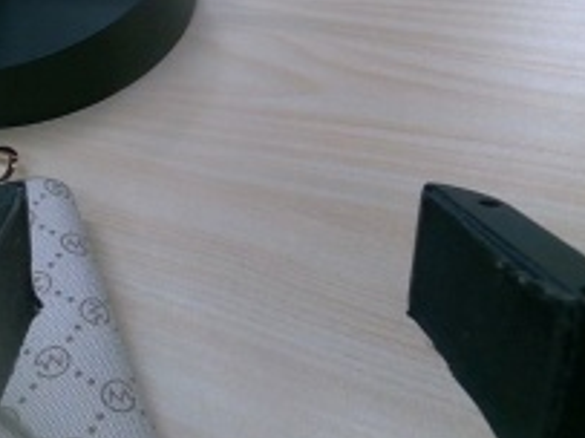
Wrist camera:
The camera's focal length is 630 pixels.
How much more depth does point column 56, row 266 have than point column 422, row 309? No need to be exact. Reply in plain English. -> My estimate is 6 cm.
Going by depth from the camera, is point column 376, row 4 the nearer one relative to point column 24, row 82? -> no
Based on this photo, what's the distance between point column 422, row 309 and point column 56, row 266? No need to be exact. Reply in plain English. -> Looks like 10 cm.
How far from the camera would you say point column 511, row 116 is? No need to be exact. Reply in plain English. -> The camera is 23 cm from point column 511, row 116.
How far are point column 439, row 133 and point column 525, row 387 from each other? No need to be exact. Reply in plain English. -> About 16 cm.
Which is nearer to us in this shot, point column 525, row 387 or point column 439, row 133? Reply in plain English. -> I'd say point column 525, row 387.
